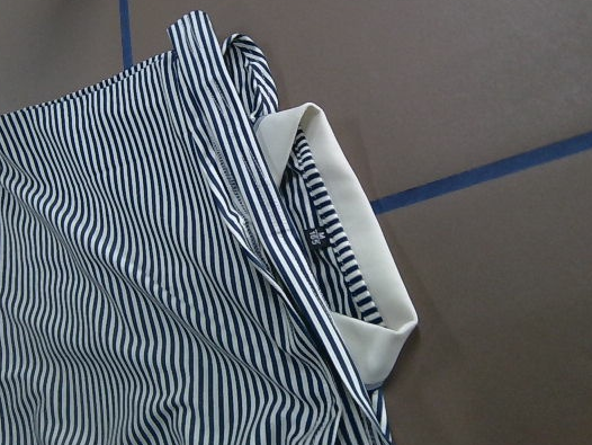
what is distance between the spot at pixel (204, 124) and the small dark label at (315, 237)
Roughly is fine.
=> about 126 mm
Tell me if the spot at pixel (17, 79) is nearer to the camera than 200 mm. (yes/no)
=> no
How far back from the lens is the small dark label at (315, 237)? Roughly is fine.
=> about 328 mm
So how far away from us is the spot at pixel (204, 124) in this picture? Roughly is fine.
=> about 381 mm
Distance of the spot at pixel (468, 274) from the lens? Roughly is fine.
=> about 296 mm
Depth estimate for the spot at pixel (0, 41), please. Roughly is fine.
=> about 544 mm
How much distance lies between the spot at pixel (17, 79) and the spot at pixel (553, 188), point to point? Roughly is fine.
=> about 495 mm
